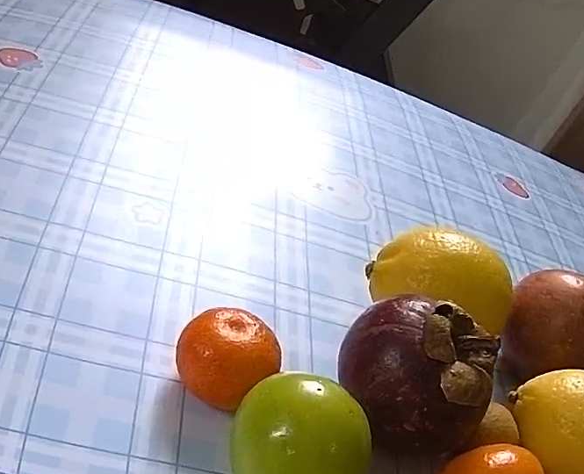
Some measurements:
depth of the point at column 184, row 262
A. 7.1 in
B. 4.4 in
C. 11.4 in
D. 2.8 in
C. 11.4 in
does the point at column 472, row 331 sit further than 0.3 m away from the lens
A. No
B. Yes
A. No
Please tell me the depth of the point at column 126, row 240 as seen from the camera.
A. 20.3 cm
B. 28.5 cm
B. 28.5 cm
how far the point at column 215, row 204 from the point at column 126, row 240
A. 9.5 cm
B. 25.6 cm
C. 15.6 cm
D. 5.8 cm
D. 5.8 cm
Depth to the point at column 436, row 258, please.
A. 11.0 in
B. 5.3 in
A. 11.0 in
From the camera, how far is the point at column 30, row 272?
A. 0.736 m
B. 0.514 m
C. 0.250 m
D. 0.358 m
C. 0.250 m
